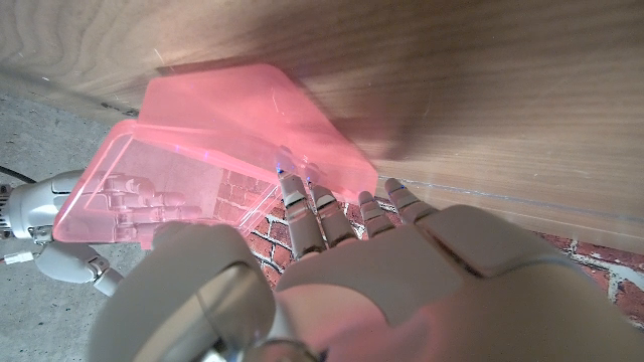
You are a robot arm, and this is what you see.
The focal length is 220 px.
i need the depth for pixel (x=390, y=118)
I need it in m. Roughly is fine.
About 0.13 m.
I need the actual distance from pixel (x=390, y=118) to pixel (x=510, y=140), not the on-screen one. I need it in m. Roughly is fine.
About 0.06 m.
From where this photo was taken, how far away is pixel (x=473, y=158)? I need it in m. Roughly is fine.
About 0.15 m.
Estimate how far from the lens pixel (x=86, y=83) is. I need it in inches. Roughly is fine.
About 10 in.
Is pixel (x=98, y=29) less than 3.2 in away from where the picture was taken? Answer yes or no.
No.
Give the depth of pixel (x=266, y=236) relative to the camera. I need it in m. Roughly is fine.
About 0.81 m.
